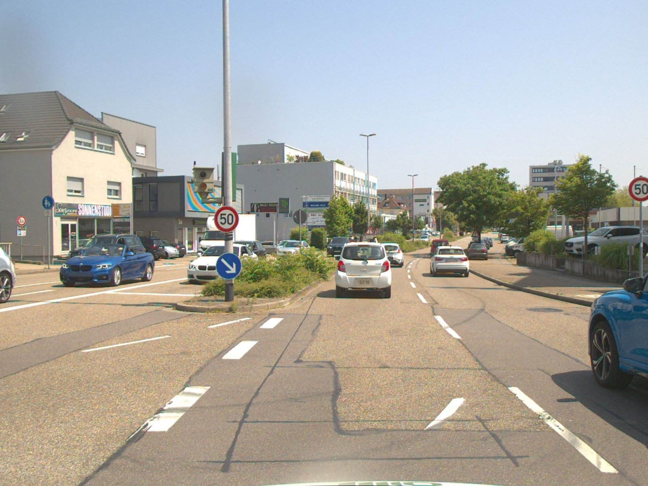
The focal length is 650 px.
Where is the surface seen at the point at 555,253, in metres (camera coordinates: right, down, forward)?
(13.26, 0.56, 36.83)

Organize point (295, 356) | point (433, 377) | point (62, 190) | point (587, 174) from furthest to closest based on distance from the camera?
point (62, 190), point (587, 174), point (295, 356), point (433, 377)

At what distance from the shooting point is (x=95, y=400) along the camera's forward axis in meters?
6.44

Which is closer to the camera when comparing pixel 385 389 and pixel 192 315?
pixel 385 389

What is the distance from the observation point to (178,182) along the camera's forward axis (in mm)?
62604

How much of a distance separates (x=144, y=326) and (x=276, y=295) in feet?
17.3

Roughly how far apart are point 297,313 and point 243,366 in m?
6.15

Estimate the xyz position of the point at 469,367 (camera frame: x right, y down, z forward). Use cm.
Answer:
(184, 151, 822)

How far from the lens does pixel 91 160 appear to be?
50926 mm

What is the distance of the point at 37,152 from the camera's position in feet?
155

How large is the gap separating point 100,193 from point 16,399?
158 feet

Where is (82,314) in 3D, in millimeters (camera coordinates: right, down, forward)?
(-5026, 1422, 13900)

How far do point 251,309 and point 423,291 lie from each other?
8060 mm

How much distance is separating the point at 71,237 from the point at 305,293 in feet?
113

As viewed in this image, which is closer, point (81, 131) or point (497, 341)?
point (497, 341)

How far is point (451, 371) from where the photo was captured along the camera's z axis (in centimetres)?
797

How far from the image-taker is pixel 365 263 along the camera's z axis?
18.0 metres

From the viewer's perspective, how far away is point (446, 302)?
17.4m

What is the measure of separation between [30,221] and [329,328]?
4133 cm

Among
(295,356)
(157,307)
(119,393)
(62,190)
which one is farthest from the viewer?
(62,190)

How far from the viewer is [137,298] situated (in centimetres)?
1767

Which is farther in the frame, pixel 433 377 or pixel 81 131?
pixel 81 131

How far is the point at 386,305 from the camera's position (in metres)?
16.4
